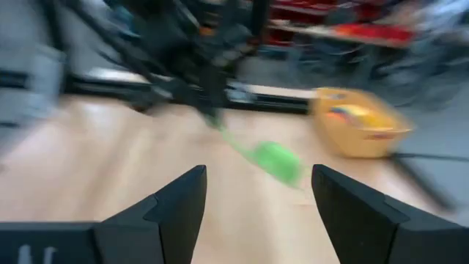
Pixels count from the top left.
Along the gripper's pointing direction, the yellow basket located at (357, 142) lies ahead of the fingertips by 336 mm.
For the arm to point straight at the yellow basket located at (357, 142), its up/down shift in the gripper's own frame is 124 mm down.
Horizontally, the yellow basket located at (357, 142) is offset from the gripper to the right.
